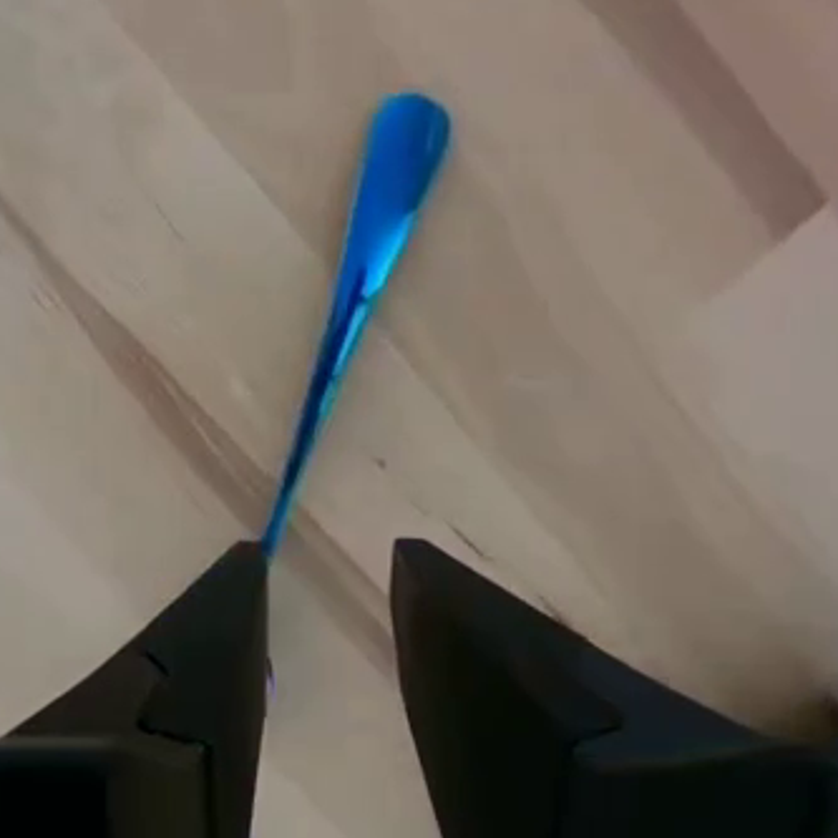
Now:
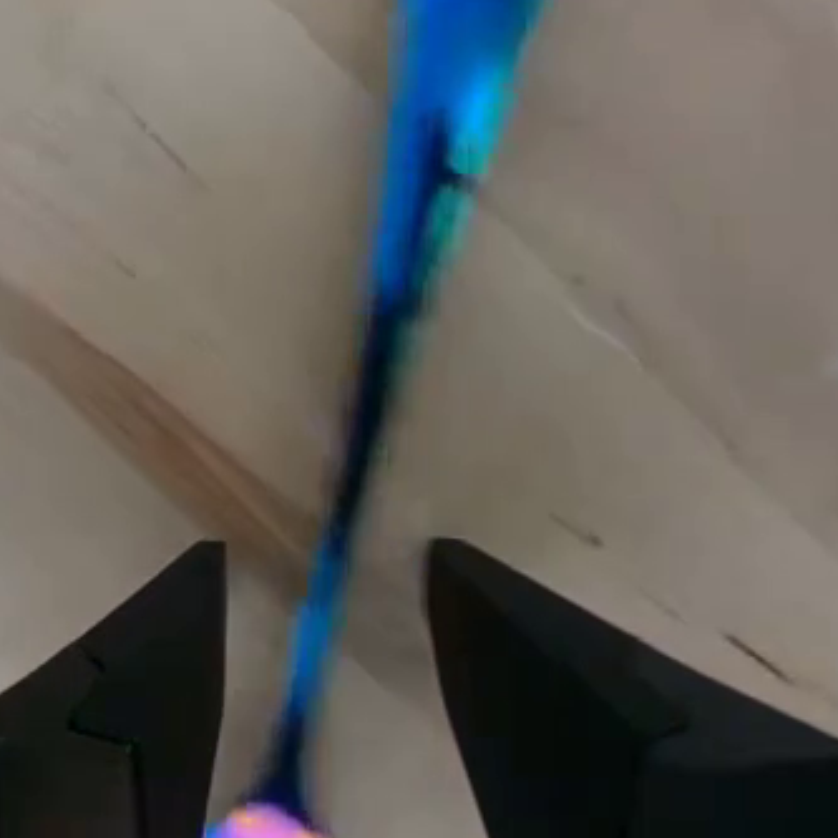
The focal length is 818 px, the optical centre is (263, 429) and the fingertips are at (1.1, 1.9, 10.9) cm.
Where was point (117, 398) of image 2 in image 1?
[150, 382]
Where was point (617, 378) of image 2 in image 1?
[410, 386]
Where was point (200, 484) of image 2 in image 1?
[192, 438]
